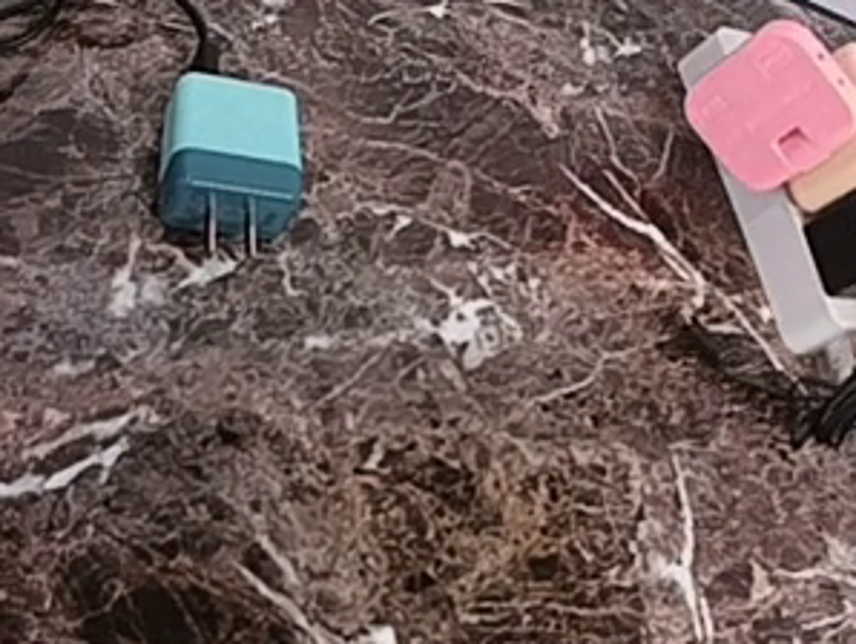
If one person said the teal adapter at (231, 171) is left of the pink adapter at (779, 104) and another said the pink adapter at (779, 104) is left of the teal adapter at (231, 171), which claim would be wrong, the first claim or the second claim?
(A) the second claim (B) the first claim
A

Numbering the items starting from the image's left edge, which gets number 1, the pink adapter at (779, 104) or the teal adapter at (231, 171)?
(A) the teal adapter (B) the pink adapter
A

